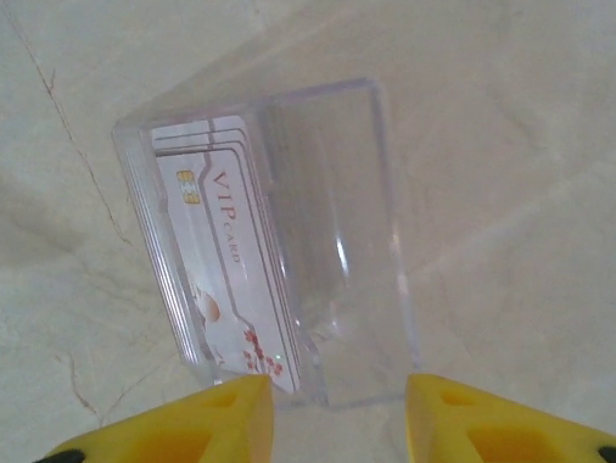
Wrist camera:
camera to the spot at pixel (x=275, y=288) distance pls
A. 15.3 cm
B. 9.0 cm
C. 26.1 cm
Answer: A
Estimate the camera's range to the spot at pixel (x=404, y=17).
A. 38.7 cm
B. 80.3 cm
C. 18.6 cm
D. 166.9 cm
Answer: C
camera-to-spot at pixel (x=337, y=442) minus camera-to-spot at pixel (x=457, y=77)?
A. 3.6 cm
B. 1.7 cm
C. 0.8 cm
Answer: A
Tell me the distance between the camera and the spot at pixel (x=462, y=211).
A. 11.0 cm
B. 5.7 cm
C. 21.2 cm
Answer: C
Based on this photo, what's the distance between the spot at pixel (x=462, y=211) and the spot at pixel (x=404, y=17)?
A. 15.5 cm
B. 8.6 cm
Answer: B
How far does the camera sit from the spot at pixel (x=102, y=417)?
A. 32.3 cm
B. 20.9 cm
C. 8.7 cm
D. 13.5 cm
Answer: B
I want to know how far the spot at pixel (x=317, y=135) is from the camera.
A. 36.0 cm
B. 10.3 cm
C. 19.2 cm
Answer: C
